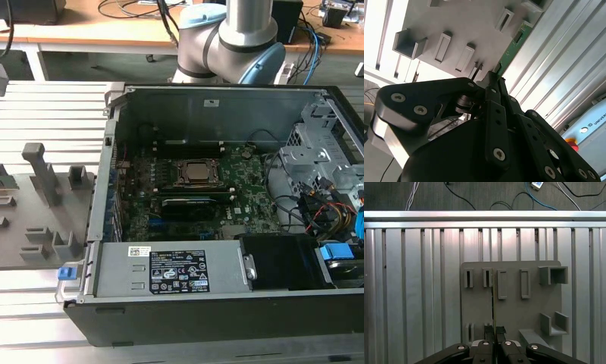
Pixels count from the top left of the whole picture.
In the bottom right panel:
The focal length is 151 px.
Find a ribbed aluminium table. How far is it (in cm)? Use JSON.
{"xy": [413, 288], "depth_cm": 30.6}
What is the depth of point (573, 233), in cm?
32.3
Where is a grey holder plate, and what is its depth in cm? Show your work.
Position in the image: (515, 311)
Endpoints: (461, 303), (561, 301)
Apparent size = √((561 - 461)² + (303 - 301)²) = 100 px
Physical size ≈ 20.6 cm
Depth = focal length × physical size / apparent size = 151 × 20.6 / 100 = 31.1 cm
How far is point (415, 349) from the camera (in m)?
0.307
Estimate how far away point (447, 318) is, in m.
0.309
